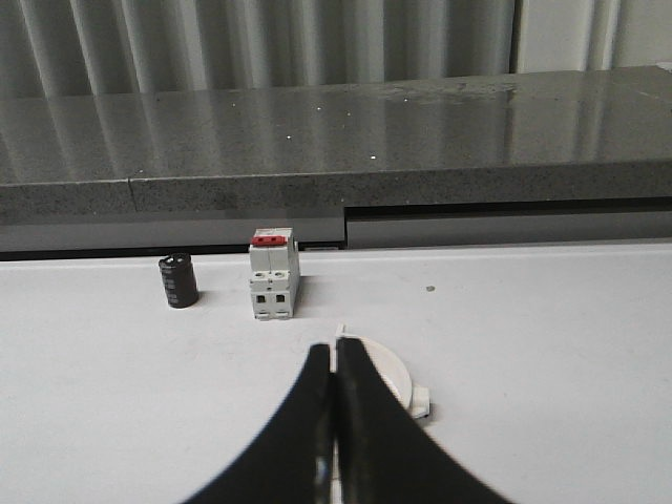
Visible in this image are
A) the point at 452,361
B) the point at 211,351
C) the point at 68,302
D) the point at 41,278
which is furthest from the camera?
the point at 41,278

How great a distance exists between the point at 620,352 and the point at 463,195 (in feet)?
0.704

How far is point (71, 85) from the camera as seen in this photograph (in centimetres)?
113.1

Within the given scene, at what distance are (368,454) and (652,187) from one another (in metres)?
0.567

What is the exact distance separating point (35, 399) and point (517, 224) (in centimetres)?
48.2

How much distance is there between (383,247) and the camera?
0.592 m

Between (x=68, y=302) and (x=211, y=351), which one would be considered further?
(x=68, y=302)

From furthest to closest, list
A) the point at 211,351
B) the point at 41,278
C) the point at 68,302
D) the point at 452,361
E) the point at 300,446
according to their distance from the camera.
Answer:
the point at 41,278 → the point at 68,302 → the point at 211,351 → the point at 452,361 → the point at 300,446

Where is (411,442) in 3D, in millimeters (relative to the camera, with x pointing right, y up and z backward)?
(11, -29, -74)

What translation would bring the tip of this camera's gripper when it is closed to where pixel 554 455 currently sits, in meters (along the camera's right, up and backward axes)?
(0.133, -0.100, -0.203)

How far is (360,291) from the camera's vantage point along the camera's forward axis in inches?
19.95

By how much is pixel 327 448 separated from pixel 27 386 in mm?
415

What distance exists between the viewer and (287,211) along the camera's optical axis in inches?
22.67

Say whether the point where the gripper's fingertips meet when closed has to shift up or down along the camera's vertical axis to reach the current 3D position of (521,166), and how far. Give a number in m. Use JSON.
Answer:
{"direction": "up", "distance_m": 0.107}

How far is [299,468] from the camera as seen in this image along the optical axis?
6.8cm

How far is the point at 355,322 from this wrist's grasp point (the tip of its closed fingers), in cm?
34.7

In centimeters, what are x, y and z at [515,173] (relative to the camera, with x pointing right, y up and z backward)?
(18.8, 6.8, -53.4)

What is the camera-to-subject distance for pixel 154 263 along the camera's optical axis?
587 mm

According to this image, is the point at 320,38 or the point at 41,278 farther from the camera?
the point at 320,38

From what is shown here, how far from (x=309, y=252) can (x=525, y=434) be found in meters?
0.315

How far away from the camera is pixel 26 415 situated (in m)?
0.380

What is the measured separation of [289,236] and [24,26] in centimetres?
96.6

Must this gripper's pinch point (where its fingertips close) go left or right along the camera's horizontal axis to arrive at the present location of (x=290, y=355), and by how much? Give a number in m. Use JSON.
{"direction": "left", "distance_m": 0.038}

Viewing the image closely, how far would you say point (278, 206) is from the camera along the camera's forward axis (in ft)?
1.856

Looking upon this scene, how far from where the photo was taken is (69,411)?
1.251 feet

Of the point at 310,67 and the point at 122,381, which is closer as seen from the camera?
the point at 122,381

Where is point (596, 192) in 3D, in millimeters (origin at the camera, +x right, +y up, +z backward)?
(273, 49, -539)
